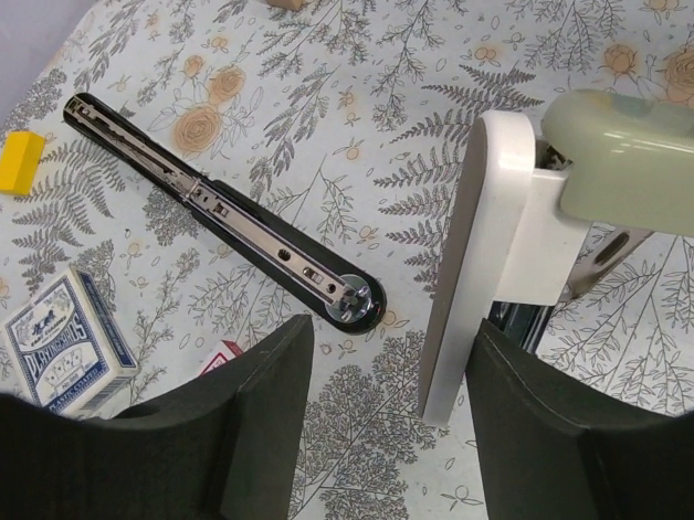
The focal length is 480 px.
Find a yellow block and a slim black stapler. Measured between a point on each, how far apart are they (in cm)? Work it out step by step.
Yellow block: pixel (18, 160), depth ≈ 36.7 cm
Slim black stapler: pixel (219, 205), depth ≈ 29.6 cm
Gap in the image plane ≈ 19.0 cm
Depth gap = 36.7 - 29.6 = 7.1 cm
Straight-line distance = √(gap in the image plane² + depth gap²) = √(19.0² + 7.1²) = 20.3 cm
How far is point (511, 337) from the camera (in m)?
0.124
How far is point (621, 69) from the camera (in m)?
0.284
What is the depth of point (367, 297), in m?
0.274
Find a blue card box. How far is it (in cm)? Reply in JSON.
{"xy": [63, 348], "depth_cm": 30.3}
